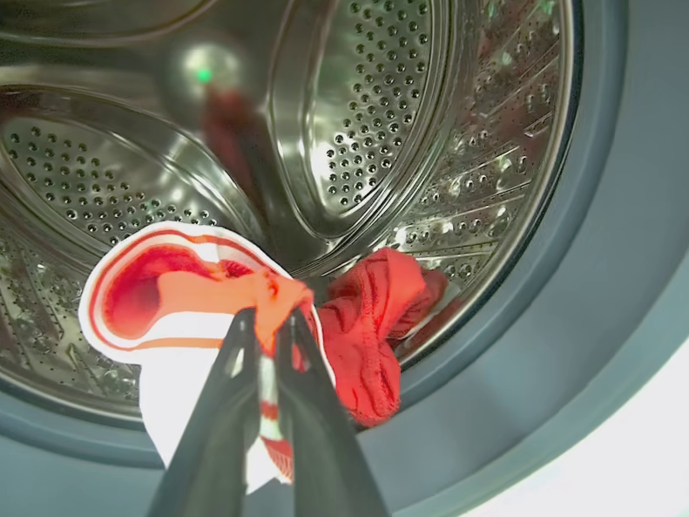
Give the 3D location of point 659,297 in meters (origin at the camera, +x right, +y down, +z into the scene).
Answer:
(0.096, 0.012, 0.143)

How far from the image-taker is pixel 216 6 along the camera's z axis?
289 millimetres

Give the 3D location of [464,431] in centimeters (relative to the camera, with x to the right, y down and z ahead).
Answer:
(5.2, 7.6, 19.8)

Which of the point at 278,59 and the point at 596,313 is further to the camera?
the point at 278,59

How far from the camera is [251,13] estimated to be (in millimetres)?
297

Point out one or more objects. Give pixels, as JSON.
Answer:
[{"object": "clothes", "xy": [211, 304]}, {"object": "steel drum", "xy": [70, 155]}]

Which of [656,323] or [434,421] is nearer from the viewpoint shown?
[656,323]

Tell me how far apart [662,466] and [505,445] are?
0.07 m

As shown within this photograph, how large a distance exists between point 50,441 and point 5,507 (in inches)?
1.54

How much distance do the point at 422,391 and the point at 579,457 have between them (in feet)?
0.24

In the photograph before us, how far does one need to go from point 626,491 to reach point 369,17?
33.8cm

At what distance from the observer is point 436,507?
185mm

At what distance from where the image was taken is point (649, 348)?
14.9 cm

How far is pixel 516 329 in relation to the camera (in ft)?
0.67

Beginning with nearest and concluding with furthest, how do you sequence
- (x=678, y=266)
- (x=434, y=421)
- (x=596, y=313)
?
(x=678, y=266) < (x=596, y=313) < (x=434, y=421)

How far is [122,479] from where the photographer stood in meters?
0.19

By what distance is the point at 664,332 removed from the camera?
145 millimetres

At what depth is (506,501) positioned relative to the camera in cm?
18.1
